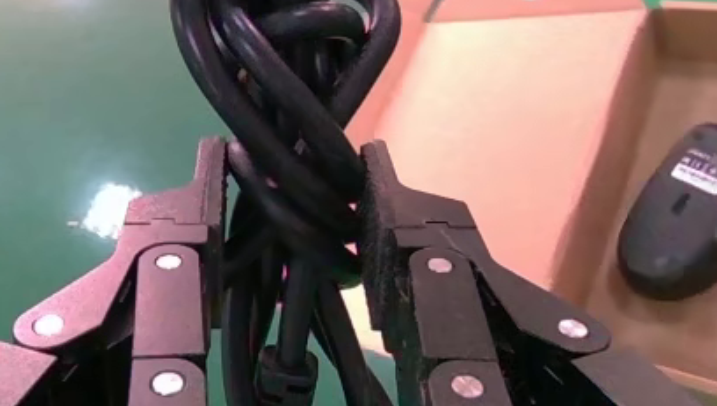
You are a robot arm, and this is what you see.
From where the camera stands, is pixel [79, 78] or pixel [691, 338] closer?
Pixel [691, 338], I think.
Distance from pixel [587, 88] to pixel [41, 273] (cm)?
Roughly 46.8 centimetres.
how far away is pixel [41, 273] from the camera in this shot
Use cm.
65.0 centimetres or so.
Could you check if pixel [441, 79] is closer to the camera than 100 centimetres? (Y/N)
Y
